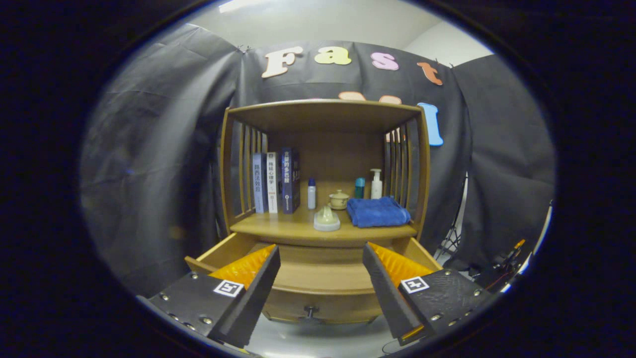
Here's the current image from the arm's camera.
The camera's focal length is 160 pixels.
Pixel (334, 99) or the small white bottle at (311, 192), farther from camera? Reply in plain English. Between pixel (334, 99) and the small white bottle at (311, 192), the one lying at greater depth is the small white bottle at (311, 192).
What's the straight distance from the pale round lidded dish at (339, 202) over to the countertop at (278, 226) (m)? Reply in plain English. Going straight from the pale round lidded dish at (339, 202) to the countertop at (278, 226) covers 0.265 m.
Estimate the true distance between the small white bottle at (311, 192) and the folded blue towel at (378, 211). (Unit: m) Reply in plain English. Straight-line distance, the small white bottle at (311, 192) to the folded blue towel at (378, 211): 0.281 m.
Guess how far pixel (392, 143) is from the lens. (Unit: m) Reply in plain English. The z-distance from the camera to pixel (392, 143) is 0.593 m.
